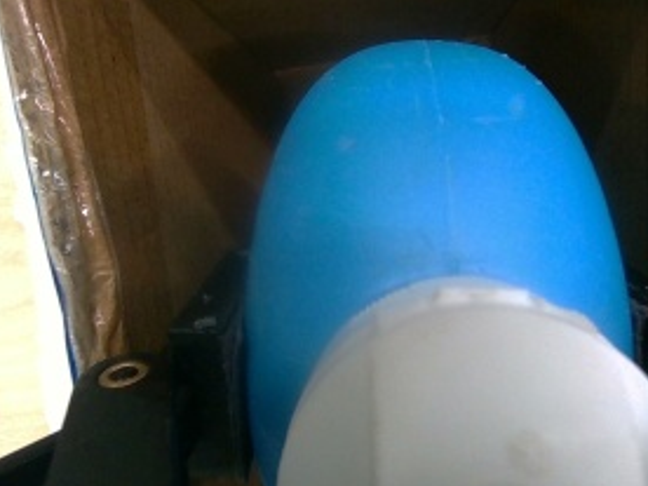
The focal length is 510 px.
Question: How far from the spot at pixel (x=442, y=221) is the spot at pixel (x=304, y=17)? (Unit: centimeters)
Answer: Measured point to point, the spot at pixel (x=304, y=17) and the spot at pixel (x=442, y=221) are 10.6 cm apart.

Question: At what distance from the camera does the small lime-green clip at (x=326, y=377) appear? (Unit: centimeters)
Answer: I can't spot any small lime-green clip.

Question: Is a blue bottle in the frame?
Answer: Yes.

